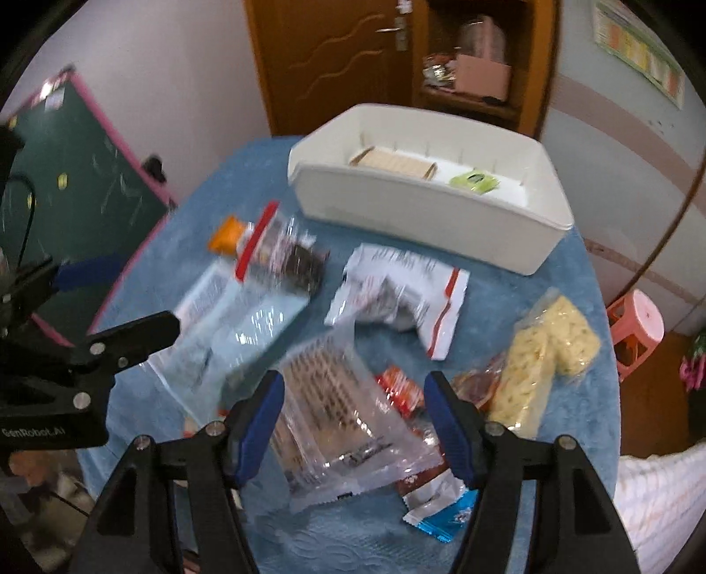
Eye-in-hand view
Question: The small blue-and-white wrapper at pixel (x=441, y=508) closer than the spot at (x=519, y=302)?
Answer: Yep.

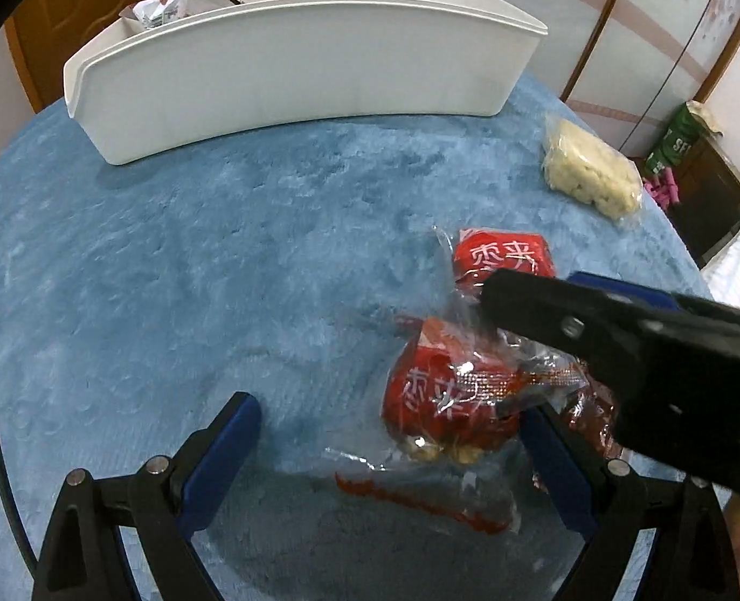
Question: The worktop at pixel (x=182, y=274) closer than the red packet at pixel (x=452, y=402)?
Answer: Nope.

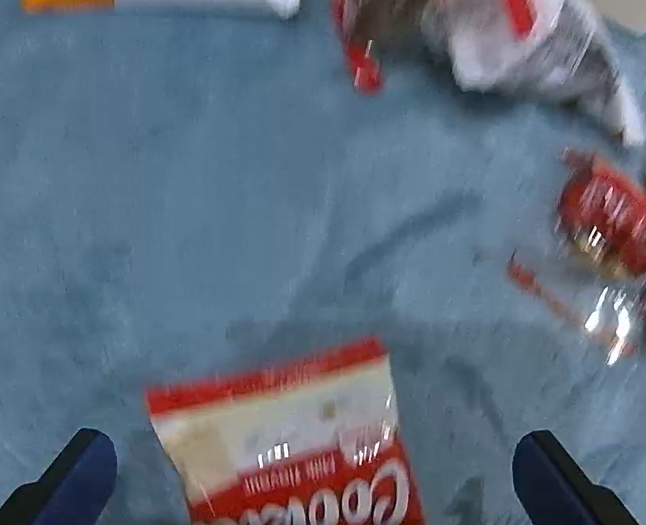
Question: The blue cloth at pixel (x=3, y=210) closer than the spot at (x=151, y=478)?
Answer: Nope.

